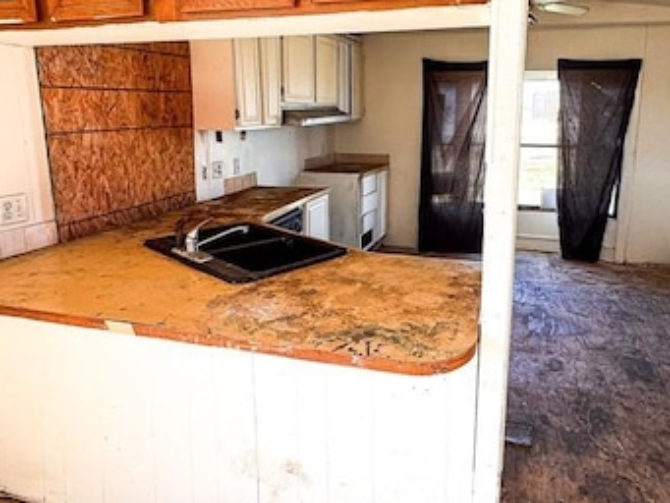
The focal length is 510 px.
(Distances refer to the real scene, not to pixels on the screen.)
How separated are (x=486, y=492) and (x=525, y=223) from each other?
159 inches

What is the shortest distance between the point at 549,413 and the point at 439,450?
4.42 ft

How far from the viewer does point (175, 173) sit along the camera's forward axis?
2.90 metres

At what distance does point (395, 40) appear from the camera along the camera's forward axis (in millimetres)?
4894

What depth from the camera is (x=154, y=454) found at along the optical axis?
178 cm

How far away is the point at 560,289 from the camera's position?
13.4 feet

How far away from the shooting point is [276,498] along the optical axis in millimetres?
1658

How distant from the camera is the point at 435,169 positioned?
197 inches

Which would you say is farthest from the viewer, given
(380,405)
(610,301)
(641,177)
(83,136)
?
(641,177)

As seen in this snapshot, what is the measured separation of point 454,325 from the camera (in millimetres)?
1363

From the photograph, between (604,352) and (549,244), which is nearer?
(604,352)

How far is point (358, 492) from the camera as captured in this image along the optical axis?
154cm

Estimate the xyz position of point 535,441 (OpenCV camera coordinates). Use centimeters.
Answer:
(91, 83, 231)

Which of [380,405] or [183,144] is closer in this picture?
[380,405]

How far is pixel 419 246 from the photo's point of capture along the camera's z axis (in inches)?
209

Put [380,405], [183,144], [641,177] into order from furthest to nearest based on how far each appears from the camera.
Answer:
[641,177] → [183,144] → [380,405]

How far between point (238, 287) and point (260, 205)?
149cm

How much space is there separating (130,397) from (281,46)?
2.46 meters

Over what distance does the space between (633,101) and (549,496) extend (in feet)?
12.5

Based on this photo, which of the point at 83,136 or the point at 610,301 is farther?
the point at 610,301

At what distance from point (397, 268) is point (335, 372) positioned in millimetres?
512

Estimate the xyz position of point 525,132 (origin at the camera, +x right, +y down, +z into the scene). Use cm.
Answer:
(191, -119, 483)

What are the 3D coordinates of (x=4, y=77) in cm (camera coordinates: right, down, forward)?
(-120, -65, 196)
